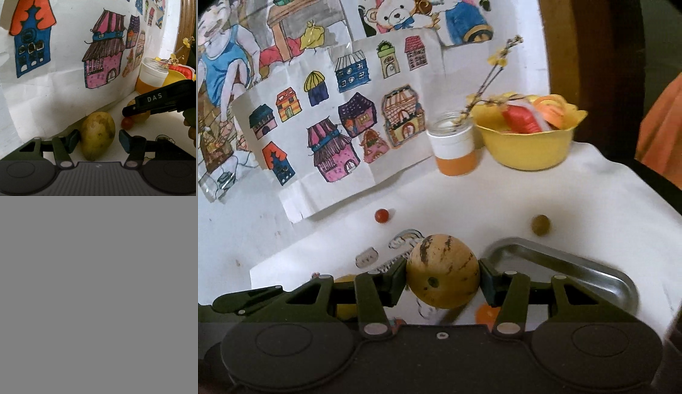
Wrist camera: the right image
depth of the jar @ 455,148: 0.387 meters
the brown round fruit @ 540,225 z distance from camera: 0.283 meters
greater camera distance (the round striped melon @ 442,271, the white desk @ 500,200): the white desk
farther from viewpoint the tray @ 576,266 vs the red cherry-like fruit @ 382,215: the red cherry-like fruit
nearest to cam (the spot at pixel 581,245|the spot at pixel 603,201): the spot at pixel 581,245
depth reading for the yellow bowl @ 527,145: 0.330 meters
